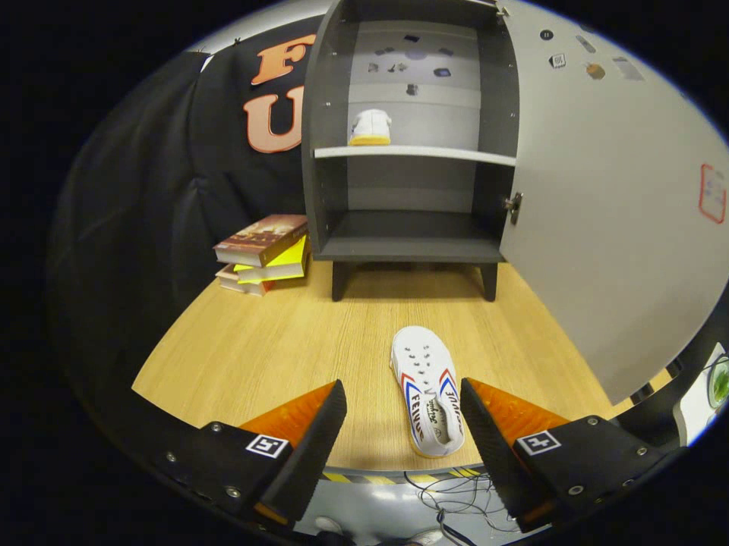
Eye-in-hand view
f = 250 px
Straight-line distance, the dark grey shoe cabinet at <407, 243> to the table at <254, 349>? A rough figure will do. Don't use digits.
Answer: Thirty-five centimetres
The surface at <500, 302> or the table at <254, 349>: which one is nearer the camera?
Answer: The table at <254, 349>
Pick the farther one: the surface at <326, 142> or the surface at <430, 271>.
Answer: The surface at <430, 271>
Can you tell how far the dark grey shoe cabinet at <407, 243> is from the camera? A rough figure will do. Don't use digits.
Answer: Forty-five centimetres
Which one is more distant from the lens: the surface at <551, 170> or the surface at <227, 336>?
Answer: The surface at <227, 336>
